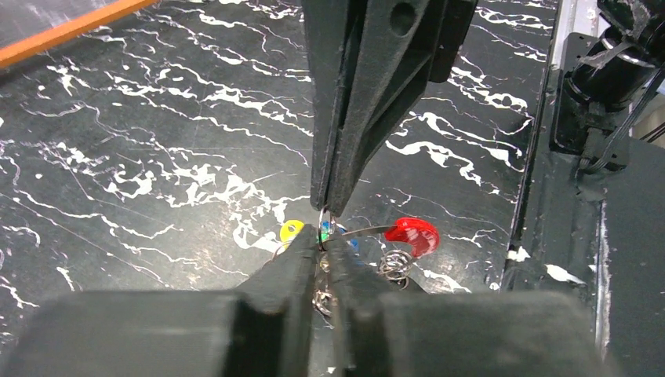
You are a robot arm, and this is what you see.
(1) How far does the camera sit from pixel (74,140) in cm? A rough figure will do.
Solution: 34
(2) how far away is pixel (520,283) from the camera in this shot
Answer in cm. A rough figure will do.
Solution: 27
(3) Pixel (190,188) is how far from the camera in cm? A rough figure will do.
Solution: 31
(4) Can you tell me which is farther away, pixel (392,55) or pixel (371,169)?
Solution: pixel (371,169)
